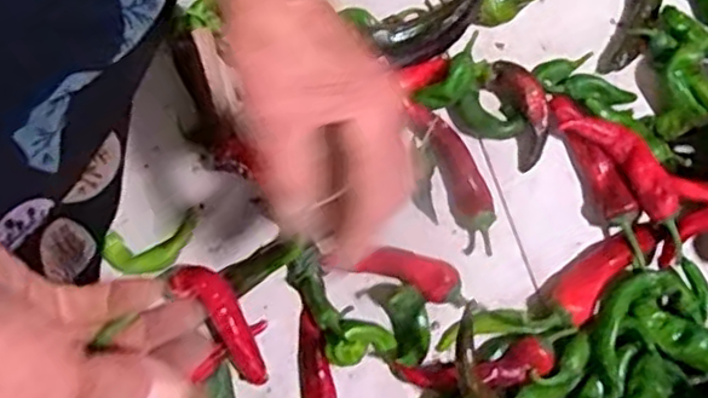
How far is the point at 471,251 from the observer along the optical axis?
52.3 cm

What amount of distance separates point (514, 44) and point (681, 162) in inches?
6.09

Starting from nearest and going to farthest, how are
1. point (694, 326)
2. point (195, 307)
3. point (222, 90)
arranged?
point (195, 307) < point (694, 326) < point (222, 90)

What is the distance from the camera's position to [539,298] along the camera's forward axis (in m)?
0.517

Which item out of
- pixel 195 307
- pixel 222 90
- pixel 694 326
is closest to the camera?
pixel 195 307

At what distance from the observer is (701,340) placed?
0.462 metres

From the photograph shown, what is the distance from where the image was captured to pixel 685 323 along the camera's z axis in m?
0.470

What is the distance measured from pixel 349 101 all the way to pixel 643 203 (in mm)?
280

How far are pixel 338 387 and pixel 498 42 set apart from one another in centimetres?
27.9

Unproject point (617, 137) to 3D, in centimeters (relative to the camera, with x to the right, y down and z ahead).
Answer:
(19.1, -4.5, 50.2)

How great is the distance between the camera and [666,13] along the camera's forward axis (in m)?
0.536

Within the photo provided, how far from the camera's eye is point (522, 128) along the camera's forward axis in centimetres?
52.3

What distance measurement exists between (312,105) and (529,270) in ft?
0.900

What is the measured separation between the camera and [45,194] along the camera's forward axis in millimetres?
333

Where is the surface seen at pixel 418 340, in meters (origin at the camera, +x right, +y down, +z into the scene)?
(0.045, 0.093, 0.494)

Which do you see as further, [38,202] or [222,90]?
[222,90]

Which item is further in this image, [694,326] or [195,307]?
[694,326]

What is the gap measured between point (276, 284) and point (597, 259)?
0.223 m

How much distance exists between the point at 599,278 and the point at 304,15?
0.977ft

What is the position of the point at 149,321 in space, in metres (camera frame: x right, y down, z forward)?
(-0.083, 0.049, 0.322)

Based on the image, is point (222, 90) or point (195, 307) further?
point (222, 90)

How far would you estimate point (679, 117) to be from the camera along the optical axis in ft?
1.673

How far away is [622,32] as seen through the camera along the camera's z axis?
0.551 metres
